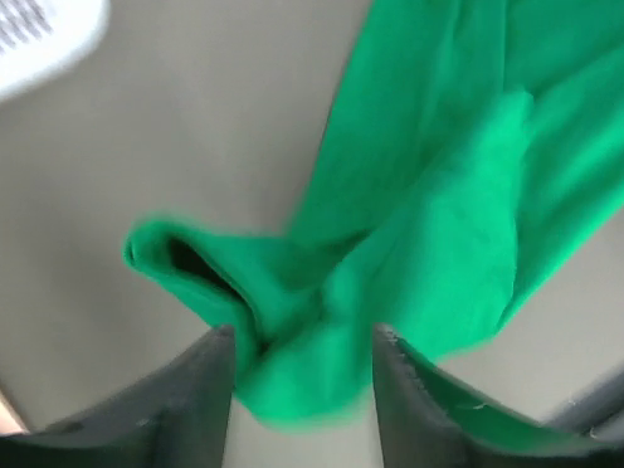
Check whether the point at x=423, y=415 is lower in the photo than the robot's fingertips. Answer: Yes
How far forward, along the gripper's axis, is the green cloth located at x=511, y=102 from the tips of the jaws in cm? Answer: 26.3
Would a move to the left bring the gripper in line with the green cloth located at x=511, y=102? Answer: No
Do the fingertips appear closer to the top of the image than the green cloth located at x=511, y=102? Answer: No
